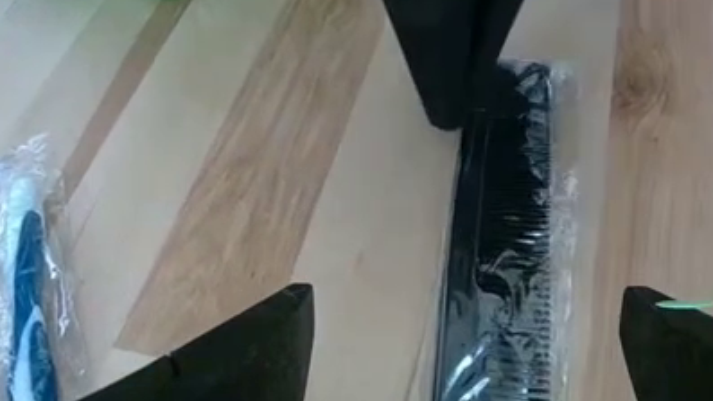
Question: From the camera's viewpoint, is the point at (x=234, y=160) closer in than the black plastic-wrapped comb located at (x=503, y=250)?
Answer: no

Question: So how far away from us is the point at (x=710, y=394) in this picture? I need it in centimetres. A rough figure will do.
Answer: 7 cm

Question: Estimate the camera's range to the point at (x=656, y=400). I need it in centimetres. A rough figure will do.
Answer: 9 cm

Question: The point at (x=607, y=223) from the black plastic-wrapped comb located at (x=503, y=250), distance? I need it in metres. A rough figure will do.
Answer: 0.03 m

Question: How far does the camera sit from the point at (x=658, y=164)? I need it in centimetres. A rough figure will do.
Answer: 17 cm

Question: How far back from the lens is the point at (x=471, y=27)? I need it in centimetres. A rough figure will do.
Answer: 17 cm

